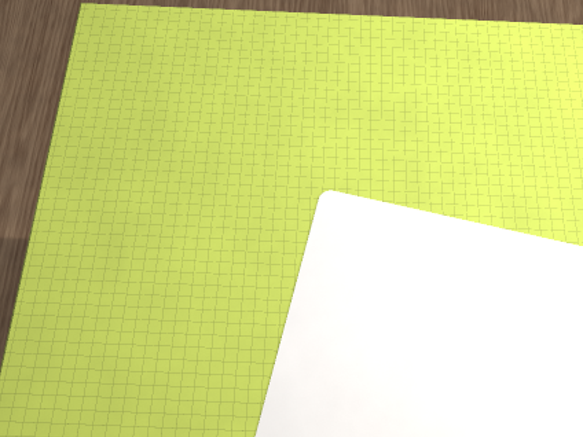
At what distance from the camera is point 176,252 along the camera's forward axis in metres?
0.500

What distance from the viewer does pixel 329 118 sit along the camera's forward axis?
548 mm

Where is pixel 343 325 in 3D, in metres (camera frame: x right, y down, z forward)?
(0.036, 0.074, 0.475)

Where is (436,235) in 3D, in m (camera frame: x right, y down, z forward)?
(0.106, 0.013, 0.503)

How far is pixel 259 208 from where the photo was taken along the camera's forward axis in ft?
1.689

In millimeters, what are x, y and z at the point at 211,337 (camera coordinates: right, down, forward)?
(-55, 81, 473)

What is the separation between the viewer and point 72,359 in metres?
0.468

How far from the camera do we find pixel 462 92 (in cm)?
55.8

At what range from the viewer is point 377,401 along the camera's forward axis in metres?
0.453

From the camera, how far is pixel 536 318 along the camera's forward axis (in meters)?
0.476

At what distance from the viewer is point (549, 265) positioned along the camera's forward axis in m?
0.492

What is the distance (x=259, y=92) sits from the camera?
1.833ft
